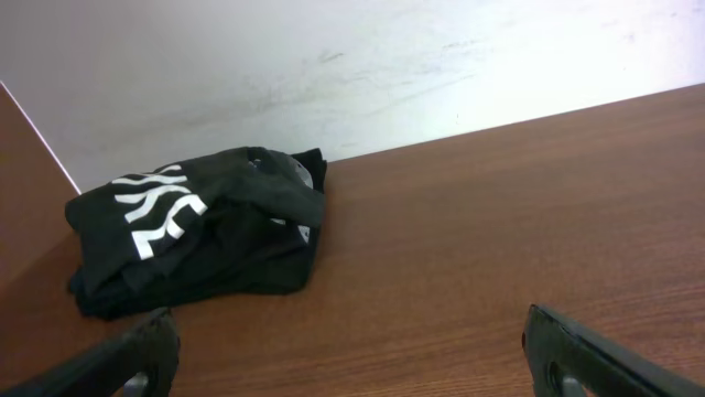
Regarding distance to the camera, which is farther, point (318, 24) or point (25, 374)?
point (318, 24)

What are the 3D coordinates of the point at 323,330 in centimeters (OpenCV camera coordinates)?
(-2.8, 11.7, 31.9)

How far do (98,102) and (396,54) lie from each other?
0.495 meters

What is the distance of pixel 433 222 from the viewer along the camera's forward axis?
42.1 cm

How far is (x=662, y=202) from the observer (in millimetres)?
362

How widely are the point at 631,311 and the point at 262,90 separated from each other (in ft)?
1.780

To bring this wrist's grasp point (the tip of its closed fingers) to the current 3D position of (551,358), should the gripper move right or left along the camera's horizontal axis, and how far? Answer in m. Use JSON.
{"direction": "right", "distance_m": 0.047}

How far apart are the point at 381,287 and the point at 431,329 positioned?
6.9 cm

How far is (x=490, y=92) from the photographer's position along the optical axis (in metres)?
0.583

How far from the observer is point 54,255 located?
22.20 inches

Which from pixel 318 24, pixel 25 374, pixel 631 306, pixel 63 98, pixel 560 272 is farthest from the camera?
pixel 63 98

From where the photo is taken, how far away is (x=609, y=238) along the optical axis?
0.335m

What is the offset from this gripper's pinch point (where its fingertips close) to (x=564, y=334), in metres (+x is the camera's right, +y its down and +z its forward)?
(0.047, -0.004, -0.018)

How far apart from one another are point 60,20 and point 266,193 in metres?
0.446

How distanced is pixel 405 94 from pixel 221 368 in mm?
466

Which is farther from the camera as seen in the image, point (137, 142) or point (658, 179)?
point (137, 142)

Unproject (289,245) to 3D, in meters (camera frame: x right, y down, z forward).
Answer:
(-0.068, 0.048, 0.374)

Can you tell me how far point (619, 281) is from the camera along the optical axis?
0.957ft

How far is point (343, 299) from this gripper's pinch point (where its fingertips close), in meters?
0.259

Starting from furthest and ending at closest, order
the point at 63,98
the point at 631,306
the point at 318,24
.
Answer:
the point at 63,98, the point at 318,24, the point at 631,306

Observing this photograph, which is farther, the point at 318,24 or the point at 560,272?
the point at 318,24

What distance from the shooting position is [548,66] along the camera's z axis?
0.563 meters

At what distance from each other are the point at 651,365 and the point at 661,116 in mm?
621

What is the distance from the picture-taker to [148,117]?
0.602m

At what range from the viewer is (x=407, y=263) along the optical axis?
0.371 m

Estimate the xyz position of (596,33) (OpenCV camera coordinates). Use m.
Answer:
(0.369, -0.252, 0.539)

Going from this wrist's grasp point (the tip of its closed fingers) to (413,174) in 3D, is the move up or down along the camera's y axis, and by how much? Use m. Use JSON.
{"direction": "up", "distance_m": 0.070}
